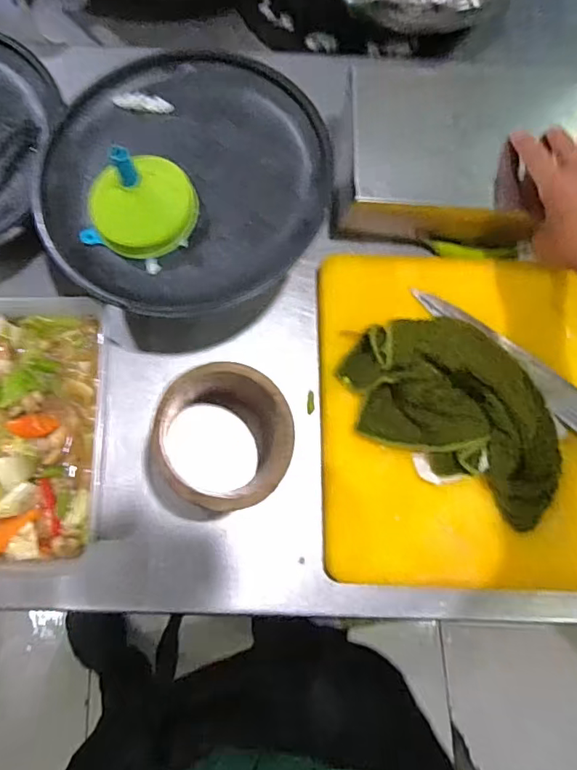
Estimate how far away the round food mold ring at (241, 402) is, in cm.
42.9
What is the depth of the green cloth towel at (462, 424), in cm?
45.7
